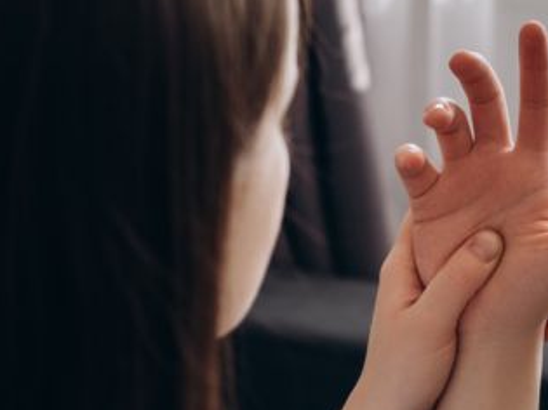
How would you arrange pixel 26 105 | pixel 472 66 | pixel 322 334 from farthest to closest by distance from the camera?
pixel 322 334, pixel 472 66, pixel 26 105

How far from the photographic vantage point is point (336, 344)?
151 cm

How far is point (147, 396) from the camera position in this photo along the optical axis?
60 cm

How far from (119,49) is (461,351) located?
39 centimetres

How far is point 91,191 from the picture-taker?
58 cm

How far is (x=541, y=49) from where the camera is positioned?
2.76 ft

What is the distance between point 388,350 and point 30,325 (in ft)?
1.14

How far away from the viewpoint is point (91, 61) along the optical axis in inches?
22.2

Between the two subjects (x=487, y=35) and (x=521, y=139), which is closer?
(x=521, y=139)

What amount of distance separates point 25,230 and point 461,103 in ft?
4.00

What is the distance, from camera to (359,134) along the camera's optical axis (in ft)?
5.55

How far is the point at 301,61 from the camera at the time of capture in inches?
58.7

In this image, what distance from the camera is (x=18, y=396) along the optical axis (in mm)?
588

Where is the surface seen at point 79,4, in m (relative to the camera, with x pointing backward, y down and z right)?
(-0.56, -0.08, -0.08)

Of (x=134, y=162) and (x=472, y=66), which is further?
(x=472, y=66)

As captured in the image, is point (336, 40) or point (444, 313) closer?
point (444, 313)

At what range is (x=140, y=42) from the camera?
0.57m

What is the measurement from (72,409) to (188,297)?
0.24 ft

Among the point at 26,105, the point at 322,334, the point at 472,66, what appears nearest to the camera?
the point at 26,105

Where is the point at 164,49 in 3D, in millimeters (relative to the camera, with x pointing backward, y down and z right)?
(-573, -67, -47)

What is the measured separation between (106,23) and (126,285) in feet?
0.38

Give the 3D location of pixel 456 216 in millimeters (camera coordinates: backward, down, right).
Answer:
(-905, 8, 126)

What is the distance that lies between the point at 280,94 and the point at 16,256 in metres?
0.17
